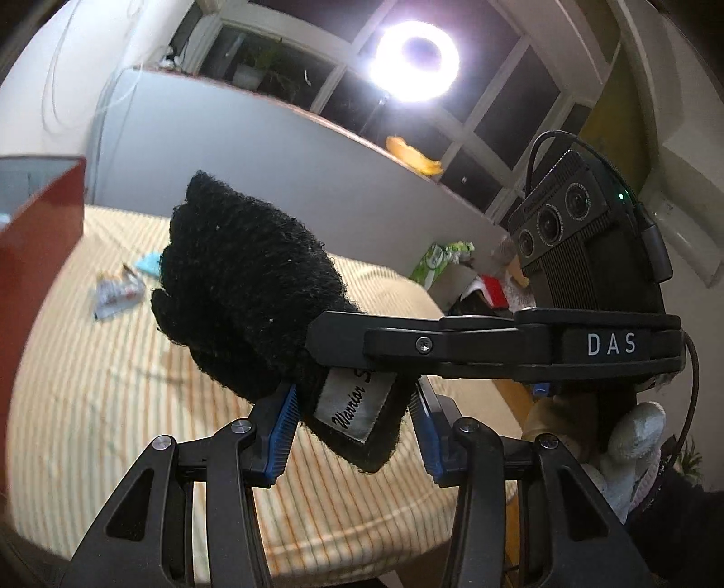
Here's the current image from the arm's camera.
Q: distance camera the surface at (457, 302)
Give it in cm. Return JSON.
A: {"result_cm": 108.5}
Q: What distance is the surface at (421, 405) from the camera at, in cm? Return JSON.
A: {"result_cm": 9.1}
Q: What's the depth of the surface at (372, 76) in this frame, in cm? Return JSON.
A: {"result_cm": 103.7}
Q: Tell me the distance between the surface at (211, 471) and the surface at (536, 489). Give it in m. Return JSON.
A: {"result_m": 0.085}
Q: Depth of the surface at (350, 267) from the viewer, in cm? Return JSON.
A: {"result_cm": 46.0}
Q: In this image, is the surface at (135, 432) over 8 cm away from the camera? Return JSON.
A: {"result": true}
